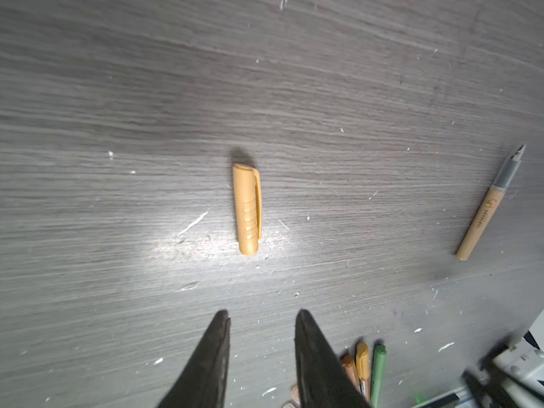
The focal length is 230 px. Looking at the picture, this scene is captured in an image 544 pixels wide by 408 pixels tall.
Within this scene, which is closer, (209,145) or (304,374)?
(304,374)

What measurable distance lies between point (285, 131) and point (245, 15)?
0.059 m

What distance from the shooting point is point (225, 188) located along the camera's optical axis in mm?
141

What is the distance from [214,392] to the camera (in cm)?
7.0

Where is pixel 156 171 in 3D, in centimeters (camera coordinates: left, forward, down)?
(6.4, 12.2, -1.7)

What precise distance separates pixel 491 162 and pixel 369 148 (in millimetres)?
152

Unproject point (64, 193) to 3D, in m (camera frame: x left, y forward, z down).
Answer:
(0.106, 0.111, -0.005)

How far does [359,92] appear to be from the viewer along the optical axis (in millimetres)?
148

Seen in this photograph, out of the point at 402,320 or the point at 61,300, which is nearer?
the point at 61,300

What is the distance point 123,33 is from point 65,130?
0.050m

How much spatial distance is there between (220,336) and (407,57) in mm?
183

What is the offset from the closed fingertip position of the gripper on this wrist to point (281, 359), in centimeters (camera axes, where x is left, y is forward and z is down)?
(-1.4, 14.1, 9.9)

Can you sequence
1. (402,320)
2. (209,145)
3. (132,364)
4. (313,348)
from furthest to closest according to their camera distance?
(402,320)
(132,364)
(209,145)
(313,348)

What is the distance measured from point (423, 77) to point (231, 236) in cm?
16.8

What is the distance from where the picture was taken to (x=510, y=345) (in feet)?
1.669

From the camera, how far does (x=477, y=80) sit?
0.592ft

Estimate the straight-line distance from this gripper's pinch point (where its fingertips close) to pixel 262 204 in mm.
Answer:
75

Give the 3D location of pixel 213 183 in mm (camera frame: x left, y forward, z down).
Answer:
(36, 136, -12)

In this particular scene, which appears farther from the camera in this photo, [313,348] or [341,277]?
[341,277]

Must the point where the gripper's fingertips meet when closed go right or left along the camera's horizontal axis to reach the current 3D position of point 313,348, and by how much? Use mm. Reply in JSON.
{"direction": "right", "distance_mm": 18}

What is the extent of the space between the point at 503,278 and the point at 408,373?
191mm

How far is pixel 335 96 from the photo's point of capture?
0.468 ft

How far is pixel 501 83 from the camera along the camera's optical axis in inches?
7.52

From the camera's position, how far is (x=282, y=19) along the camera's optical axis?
0.377 ft

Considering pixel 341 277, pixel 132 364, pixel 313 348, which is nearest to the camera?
pixel 313 348

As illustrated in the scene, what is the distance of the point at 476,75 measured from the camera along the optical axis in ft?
0.585

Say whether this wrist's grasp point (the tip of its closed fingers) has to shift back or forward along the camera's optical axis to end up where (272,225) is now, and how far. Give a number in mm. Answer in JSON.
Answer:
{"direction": "forward", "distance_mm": 69}
